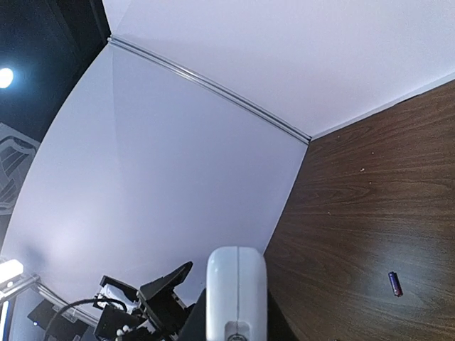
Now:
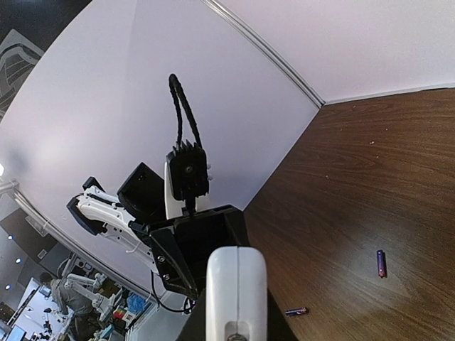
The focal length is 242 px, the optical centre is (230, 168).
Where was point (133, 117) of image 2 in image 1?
[135, 198]
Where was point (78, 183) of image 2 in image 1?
[95, 268]
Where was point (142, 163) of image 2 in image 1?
moved
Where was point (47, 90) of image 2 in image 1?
[48, 185]
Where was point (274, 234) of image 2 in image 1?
[293, 278]
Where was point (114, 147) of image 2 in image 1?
[124, 229]
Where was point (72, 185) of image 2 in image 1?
[90, 271]
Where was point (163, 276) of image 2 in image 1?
moved
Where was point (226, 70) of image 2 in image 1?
[211, 133]
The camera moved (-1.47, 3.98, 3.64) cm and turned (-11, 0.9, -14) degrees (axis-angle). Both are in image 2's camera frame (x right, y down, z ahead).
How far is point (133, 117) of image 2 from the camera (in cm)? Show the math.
Match in image 1: (135, 198)
Lens distortion: too large to triangulate
Estimated depth ≈ 75.3 cm
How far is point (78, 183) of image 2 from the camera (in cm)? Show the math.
Match in image 1: (95, 268)
Lens distortion: too large to triangulate
Estimated depth ≈ 72.1 cm
